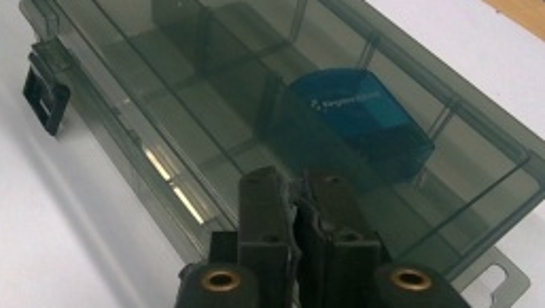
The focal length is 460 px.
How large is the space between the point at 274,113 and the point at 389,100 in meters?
0.056

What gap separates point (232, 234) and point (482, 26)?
294mm

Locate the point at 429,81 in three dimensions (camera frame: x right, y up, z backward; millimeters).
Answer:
(70, 32, -211)

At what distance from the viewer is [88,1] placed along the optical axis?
0.176 m

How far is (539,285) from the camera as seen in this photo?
200mm

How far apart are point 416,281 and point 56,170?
163 mm

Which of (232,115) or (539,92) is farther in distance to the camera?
(539,92)

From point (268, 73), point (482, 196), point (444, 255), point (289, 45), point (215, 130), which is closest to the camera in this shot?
point (444, 255)

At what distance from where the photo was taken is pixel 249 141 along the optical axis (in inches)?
8.50

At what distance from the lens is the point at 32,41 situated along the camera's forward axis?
9.21 inches

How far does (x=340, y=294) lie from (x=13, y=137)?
17.4 centimetres

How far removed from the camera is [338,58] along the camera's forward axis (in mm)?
246

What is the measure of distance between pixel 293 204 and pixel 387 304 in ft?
0.115

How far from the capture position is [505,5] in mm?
390

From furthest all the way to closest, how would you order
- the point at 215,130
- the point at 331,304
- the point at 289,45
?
the point at 289,45, the point at 215,130, the point at 331,304

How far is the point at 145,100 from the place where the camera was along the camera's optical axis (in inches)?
5.90

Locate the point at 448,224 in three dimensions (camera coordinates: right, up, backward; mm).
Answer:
(54, -22, -145)

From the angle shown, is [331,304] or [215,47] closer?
[331,304]

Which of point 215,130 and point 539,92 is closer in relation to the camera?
point 215,130

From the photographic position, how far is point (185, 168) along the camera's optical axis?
136 millimetres

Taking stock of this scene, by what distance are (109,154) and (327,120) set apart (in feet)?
0.311

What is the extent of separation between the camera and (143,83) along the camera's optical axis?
156mm

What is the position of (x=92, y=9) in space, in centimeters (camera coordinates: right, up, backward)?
(-6.8, 5.4, -17.4)
